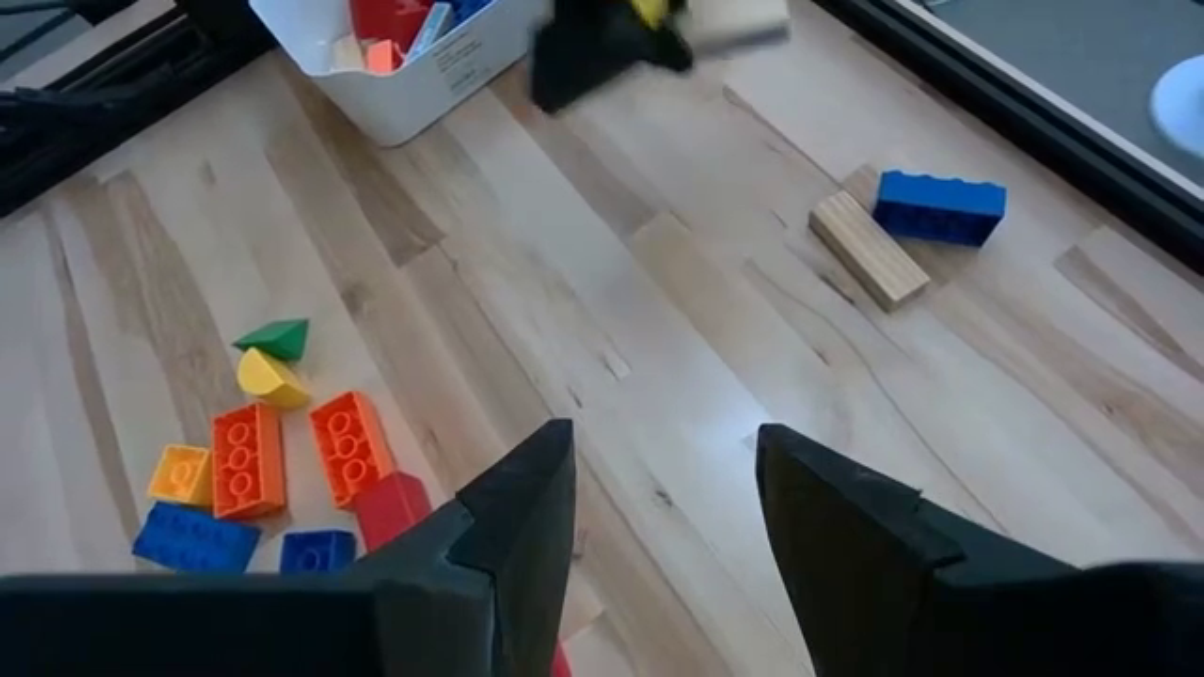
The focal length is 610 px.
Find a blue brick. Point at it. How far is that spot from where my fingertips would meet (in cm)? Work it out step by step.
Where the fingertips would meet: pixel (669, 447), depth: about 10.9 cm
Blue brick: pixel (198, 544), depth: about 34.5 cm
Forward = object depth - fingertip depth = 34.5 - 10.9 = 23.6 cm
Right of the fingertips: about -24.5 cm
Down from the fingertips: about 9.6 cm
Straight-line distance = sqrt(forward^2 + right^2 + down^2) = sqrt(23.6^2 + (-24.5)^2 + 9.6^2) = 35.3 cm
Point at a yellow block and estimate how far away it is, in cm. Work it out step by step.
Location: (269, 382)
Edges: (240, 363), (305, 401)
Apparent span = sqrt((305 - 240)^2 + (401 - 363)^2) = 75 px
Actual span: about 4.4 cm
Depth = focal length * actual span / apparent span = 610 * 4.4 / 75 = 35.8 cm
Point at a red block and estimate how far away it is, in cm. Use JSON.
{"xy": [390, 506], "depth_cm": 32.5}
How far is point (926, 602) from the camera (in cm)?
5.9
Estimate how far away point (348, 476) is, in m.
0.346
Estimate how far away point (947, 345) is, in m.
0.333
